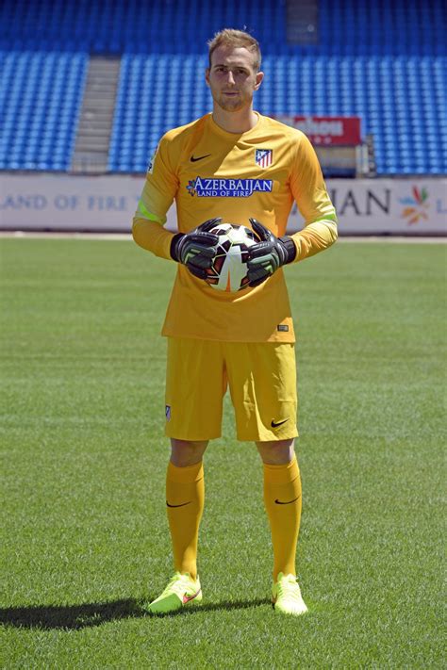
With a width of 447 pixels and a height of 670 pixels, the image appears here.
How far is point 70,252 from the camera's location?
40.6 meters

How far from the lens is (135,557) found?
29.5 ft

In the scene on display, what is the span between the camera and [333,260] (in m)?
38.9

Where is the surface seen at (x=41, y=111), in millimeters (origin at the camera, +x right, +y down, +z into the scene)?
(-5776, -7074, 64250)

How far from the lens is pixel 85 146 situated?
61906mm

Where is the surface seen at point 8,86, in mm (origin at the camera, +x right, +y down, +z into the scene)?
(-7000, -8087, 65937)

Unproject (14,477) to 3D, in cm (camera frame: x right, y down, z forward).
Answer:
(-118, 81, 1148)

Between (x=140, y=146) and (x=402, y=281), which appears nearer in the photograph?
(x=402, y=281)

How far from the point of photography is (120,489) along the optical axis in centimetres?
1117

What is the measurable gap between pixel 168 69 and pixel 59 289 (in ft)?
129

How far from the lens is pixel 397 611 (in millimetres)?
7762

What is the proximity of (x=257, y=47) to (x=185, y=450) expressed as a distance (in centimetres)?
159

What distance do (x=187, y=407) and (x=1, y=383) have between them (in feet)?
30.3

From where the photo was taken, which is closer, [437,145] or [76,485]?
[76,485]

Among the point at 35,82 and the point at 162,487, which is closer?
the point at 162,487

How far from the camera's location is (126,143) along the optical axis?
61094mm

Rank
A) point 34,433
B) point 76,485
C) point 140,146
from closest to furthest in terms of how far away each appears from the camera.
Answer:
point 76,485 < point 34,433 < point 140,146

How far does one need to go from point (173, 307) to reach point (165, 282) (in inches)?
911

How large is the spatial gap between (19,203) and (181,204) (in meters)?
43.2

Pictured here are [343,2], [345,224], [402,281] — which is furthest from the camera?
[343,2]

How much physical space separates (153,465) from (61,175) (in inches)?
1542

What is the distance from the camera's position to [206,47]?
69.2 metres

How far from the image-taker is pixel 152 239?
788cm
